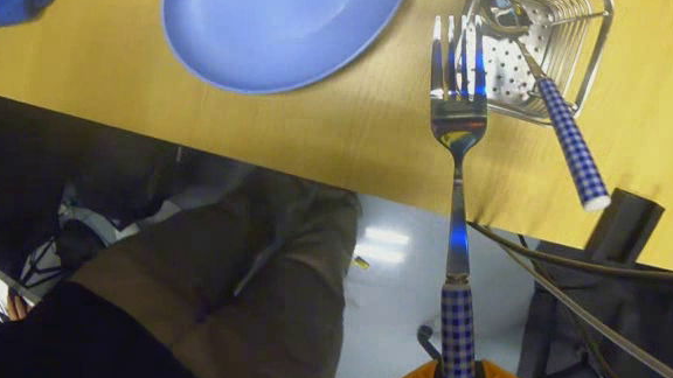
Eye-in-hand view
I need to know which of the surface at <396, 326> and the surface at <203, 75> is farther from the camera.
The surface at <396, 326> is the farther one.
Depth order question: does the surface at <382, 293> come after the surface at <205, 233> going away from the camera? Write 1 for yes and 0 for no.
1
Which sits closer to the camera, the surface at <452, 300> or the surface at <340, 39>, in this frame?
That would be the surface at <452, 300>.
